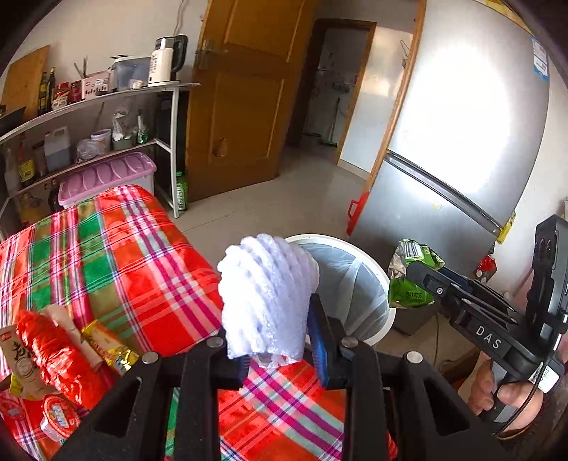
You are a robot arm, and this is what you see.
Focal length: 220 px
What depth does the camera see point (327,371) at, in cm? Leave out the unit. 6.7
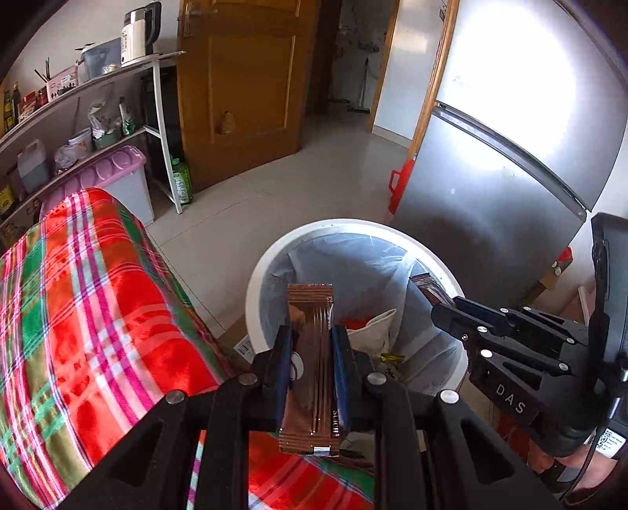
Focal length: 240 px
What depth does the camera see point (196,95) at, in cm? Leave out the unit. 75.7
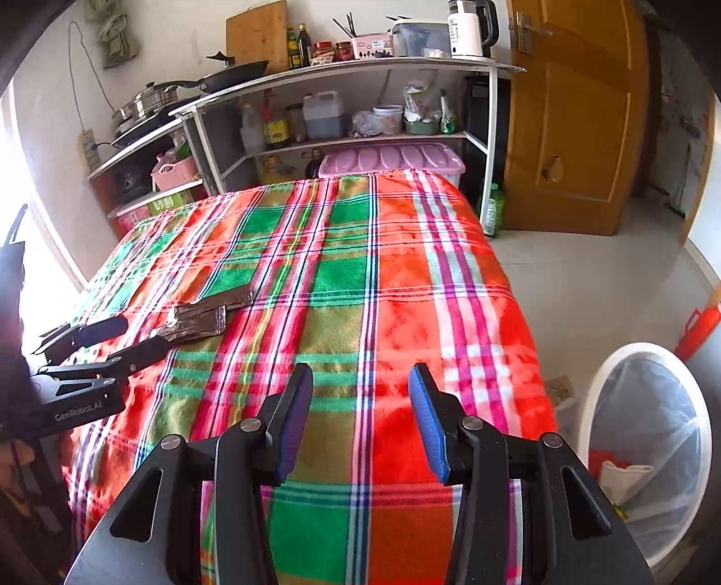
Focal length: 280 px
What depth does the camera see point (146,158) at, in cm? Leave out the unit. 85.0
